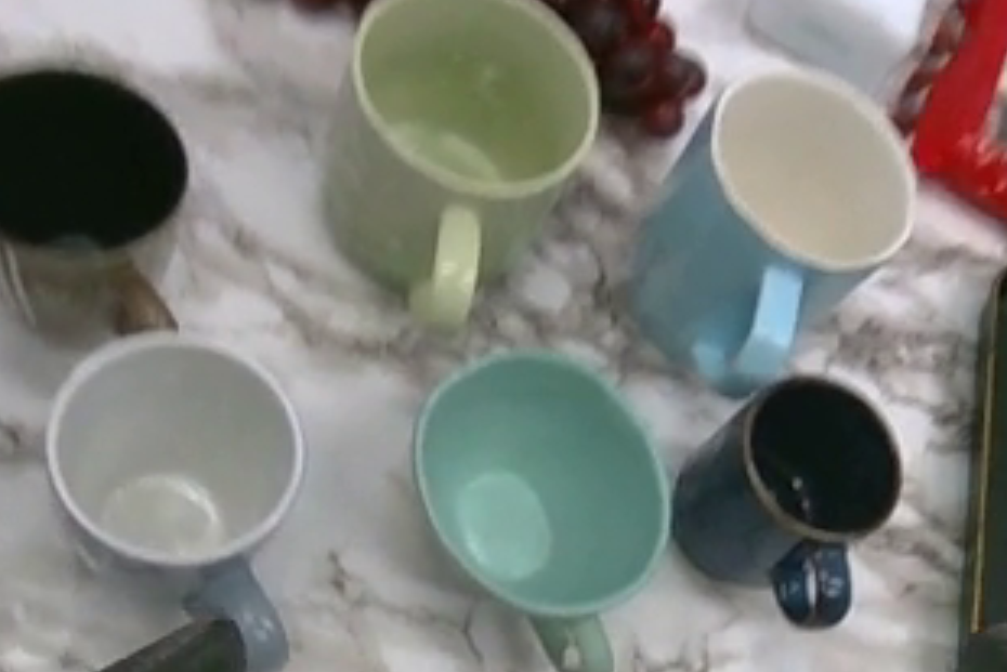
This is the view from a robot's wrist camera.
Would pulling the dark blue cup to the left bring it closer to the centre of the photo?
yes
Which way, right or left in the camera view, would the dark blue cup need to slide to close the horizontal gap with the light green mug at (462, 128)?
left
